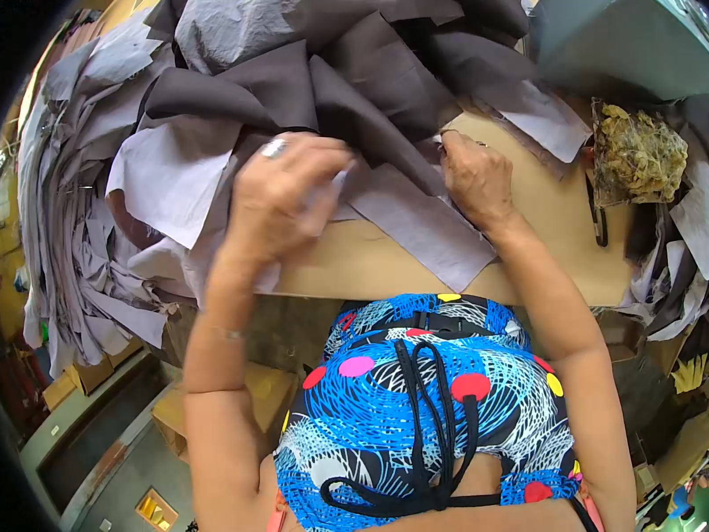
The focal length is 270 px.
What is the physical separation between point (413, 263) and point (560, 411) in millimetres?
229

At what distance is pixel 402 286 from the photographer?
327 mm

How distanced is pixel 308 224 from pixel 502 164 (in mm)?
191

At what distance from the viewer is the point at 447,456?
128mm

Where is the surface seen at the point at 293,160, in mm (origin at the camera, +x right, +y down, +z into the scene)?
(-43, -72, 174)

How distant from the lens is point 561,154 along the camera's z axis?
0.212m

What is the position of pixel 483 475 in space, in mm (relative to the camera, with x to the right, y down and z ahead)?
(80, 140, 124)

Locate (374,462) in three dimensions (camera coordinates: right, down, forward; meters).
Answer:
(0.009, 0.130, 0.146)

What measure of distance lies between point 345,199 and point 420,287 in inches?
5.48

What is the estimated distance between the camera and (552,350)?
0.228 meters

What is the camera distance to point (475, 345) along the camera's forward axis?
21.3 centimetres

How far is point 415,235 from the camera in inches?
12.29

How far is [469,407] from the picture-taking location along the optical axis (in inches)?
5.93

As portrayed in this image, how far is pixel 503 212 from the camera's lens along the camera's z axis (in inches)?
9.35

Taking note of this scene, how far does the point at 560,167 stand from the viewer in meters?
0.241
